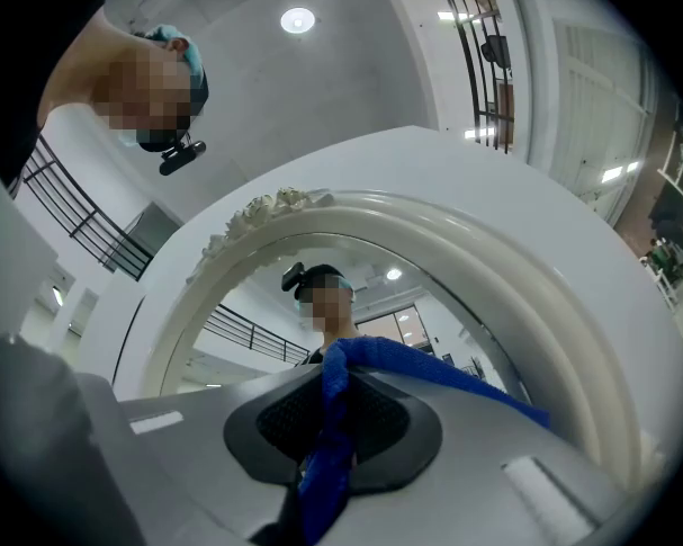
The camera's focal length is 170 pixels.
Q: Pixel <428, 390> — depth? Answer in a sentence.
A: The depth is 6.8 cm.
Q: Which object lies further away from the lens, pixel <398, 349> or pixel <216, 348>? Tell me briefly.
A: Probably pixel <216, 348>.
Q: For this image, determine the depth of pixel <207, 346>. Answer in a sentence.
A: I'd estimate 279.8 cm.
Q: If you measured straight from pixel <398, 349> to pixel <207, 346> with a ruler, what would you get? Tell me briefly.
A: Approximately 416.9 cm.
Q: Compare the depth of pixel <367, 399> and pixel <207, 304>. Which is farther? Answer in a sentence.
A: The farther one is pixel <207, 304>.
